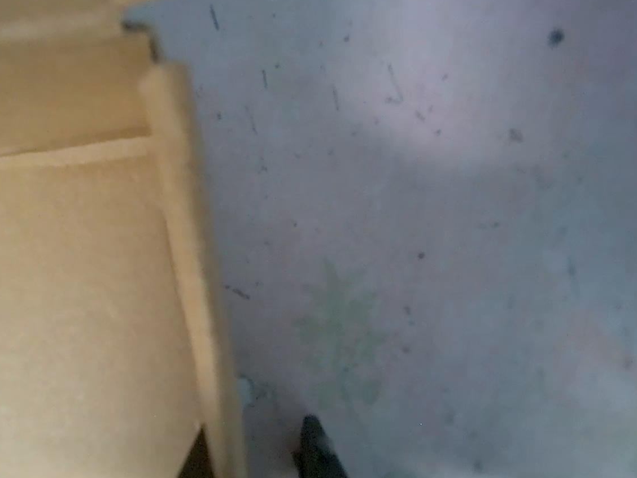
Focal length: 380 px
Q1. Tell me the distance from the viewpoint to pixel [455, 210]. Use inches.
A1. The depth is 4 in.

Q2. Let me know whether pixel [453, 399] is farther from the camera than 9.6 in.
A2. No

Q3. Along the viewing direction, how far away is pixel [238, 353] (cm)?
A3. I'd say 10 cm.

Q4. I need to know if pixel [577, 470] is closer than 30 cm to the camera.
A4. Yes

